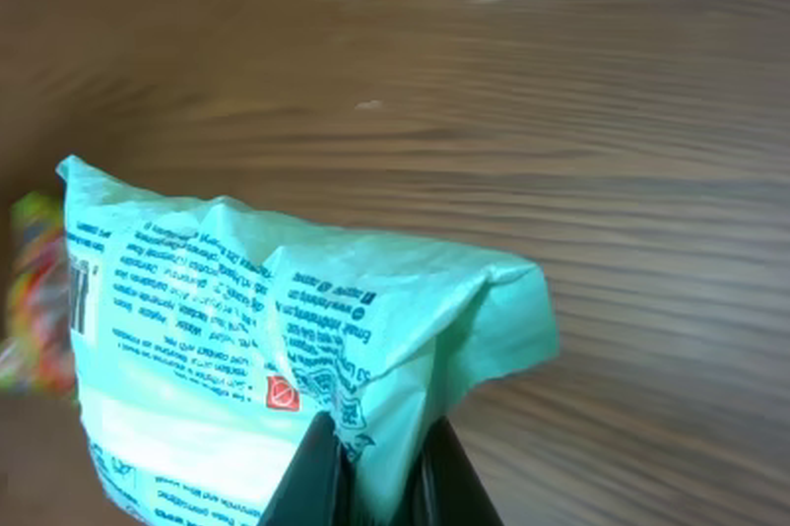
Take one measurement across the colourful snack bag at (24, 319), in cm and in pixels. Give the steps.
Actual span ≈ 12.4 cm
Endpoints: (18, 389), (35, 195)
Span in the image = √((35 − 18)² + (389 − 195)²) = 195 px
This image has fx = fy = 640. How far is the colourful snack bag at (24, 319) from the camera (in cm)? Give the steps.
Distance = focal length × actual span ÷ span in the image = 640 × 12.4 ÷ 195 = 40.7 cm
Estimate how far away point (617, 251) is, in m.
0.303
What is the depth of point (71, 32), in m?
0.513
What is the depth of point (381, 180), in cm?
36.5
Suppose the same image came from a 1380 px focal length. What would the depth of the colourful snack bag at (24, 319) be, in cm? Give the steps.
Distance = focal length × actual span ÷ span in the image = 1380 × 12.4 ÷ 195 = 87.8 cm
